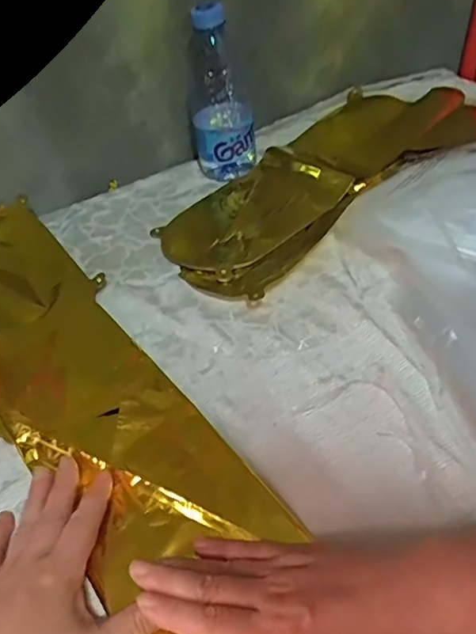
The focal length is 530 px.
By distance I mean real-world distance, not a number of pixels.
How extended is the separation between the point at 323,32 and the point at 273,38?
68 mm

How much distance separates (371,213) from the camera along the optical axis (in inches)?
19.53

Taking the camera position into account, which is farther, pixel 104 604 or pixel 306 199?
pixel 306 199

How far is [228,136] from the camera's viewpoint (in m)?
0.588

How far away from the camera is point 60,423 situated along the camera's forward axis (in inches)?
15.27

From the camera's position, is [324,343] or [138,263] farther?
[138,263]

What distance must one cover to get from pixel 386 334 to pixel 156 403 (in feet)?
0.634

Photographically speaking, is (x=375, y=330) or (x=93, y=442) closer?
(x=93, y=442)

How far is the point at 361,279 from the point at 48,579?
352 millimetres

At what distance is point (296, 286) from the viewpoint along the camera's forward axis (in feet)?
1.623

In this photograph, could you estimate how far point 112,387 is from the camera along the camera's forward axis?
0.416 m

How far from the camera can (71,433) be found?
1.251ft

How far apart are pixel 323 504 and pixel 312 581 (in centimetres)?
7.5

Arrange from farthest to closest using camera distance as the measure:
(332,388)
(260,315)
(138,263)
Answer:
(138,263) > (260,315) > (332,388)

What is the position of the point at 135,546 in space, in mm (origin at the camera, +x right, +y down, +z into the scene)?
(-65, 145, 317)

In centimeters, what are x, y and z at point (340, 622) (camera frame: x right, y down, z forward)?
(5.0, 14.9, 24.4)

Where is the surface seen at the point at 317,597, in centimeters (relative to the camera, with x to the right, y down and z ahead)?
(4.1, 14.2, 25.4)

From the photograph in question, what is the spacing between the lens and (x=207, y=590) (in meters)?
0.274

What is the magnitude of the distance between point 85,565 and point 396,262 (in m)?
0.356

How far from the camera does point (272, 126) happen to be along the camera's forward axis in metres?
0.680

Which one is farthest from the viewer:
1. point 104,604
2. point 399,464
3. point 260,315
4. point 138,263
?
point 138,263

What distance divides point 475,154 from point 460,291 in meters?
0.166

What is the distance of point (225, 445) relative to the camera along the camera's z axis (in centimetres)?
37.5
